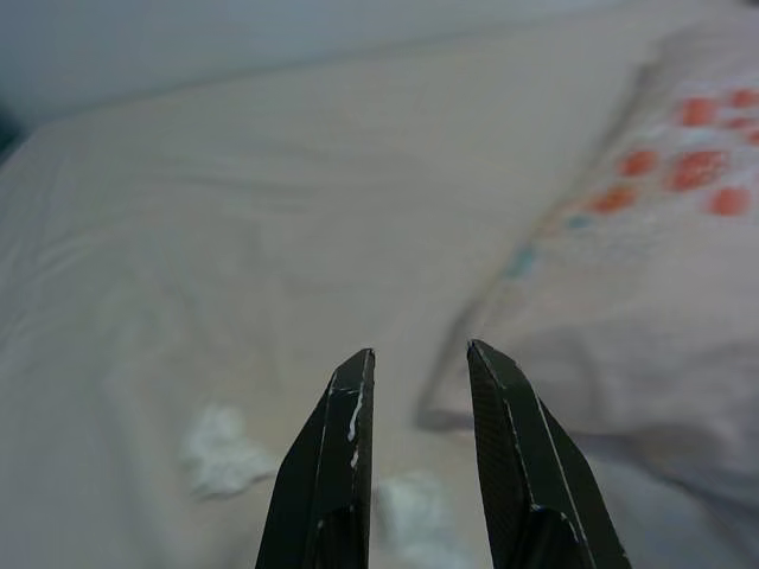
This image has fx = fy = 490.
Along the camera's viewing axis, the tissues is 0.355 m out.
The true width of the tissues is 0.051 m.
